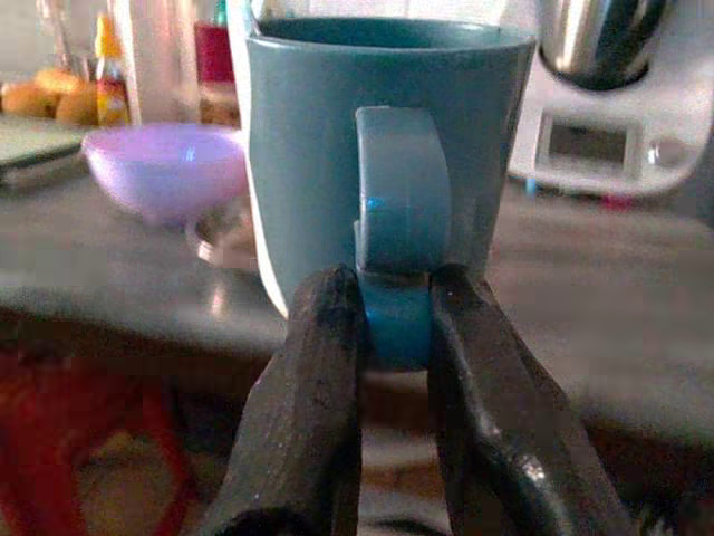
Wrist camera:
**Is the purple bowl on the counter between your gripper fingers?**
No, it's off to the left.

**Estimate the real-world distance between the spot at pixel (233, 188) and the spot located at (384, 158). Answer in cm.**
31.5cm

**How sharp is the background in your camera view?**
The background is blurry, with soft edges and little fine detail.

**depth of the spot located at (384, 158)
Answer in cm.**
8.4cm

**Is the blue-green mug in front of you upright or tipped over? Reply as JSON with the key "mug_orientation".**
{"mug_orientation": "upright"}

